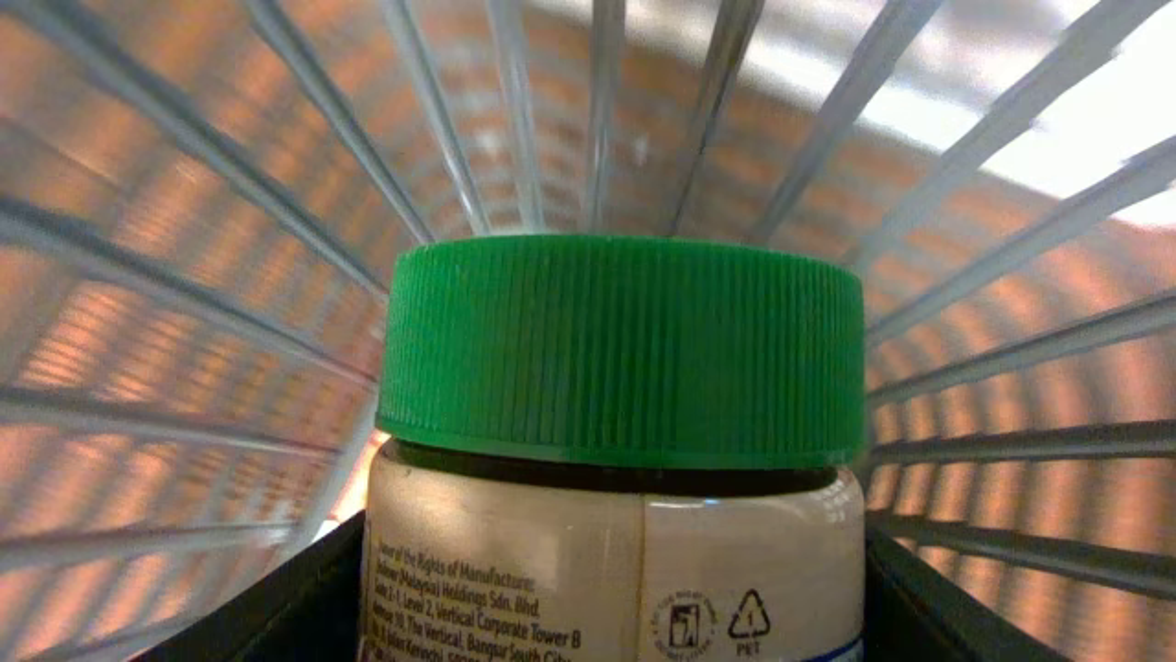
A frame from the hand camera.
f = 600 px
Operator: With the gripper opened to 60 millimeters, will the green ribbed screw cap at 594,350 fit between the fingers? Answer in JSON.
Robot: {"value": true}
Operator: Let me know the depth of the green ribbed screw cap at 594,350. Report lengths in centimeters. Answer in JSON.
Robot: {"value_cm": 6.3}
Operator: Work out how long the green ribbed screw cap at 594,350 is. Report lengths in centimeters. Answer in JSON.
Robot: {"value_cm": 6.0}
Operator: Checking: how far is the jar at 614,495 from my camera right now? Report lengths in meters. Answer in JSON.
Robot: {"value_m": 0.062}
